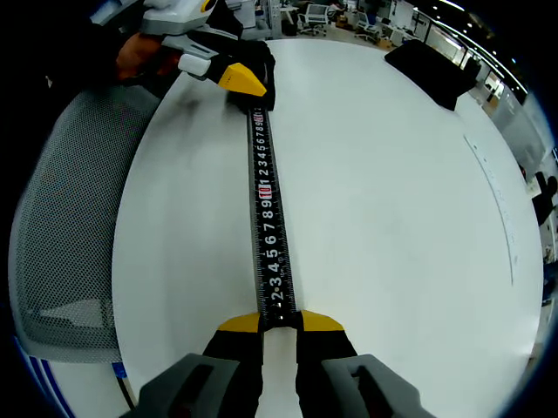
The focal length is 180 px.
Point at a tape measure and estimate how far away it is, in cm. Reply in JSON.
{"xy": [270, 247], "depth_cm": 12.3}
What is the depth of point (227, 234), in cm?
14.9
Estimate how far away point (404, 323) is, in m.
0.116
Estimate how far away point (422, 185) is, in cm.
15.7
